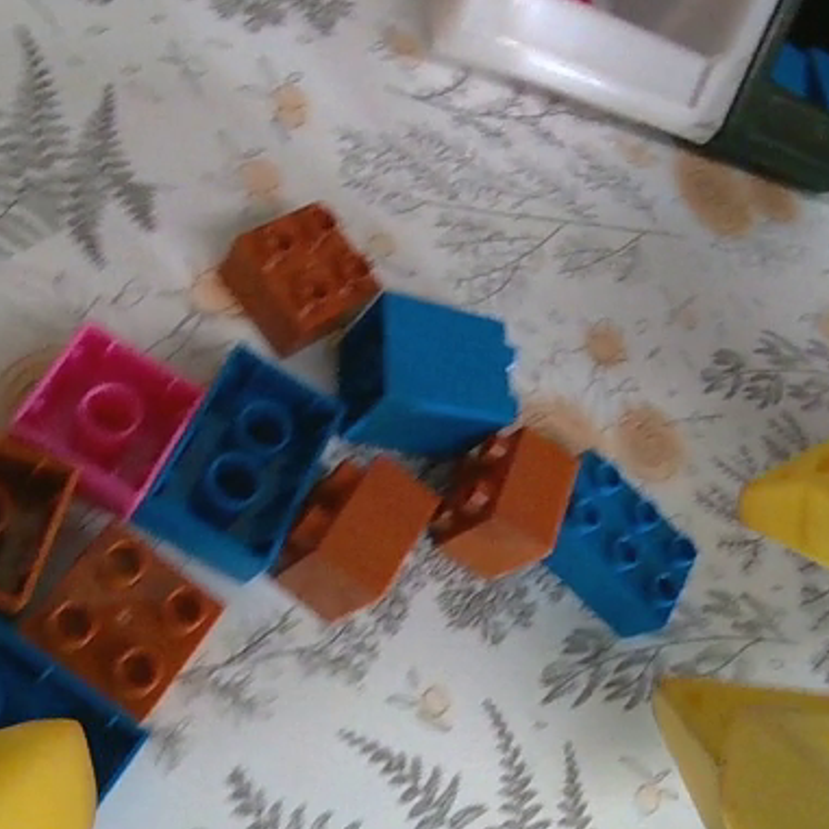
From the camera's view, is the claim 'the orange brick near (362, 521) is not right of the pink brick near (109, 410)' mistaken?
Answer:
yes
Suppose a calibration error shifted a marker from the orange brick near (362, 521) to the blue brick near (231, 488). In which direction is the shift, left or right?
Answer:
left
